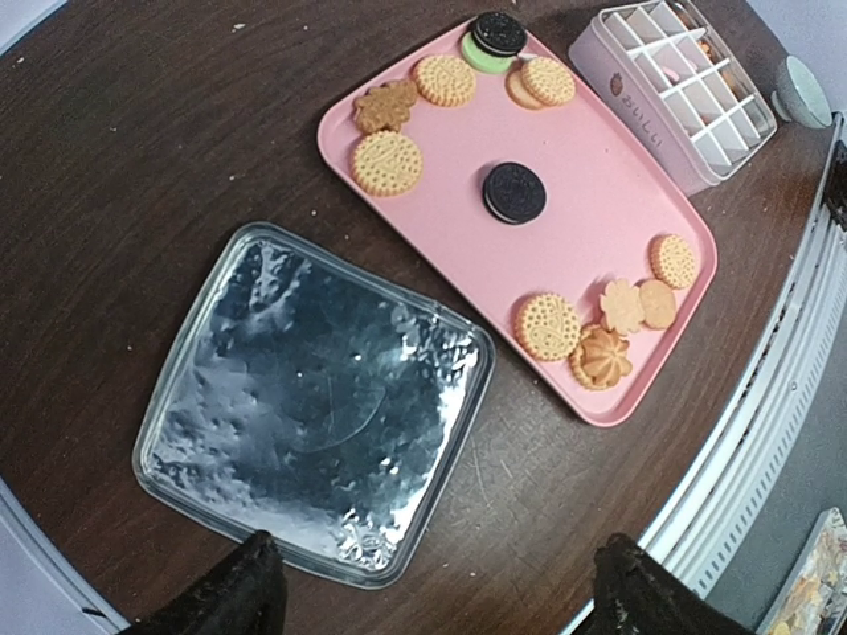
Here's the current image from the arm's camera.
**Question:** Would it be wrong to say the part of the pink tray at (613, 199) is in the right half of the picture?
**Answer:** No

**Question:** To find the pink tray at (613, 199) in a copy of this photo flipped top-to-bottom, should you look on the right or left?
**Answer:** Right

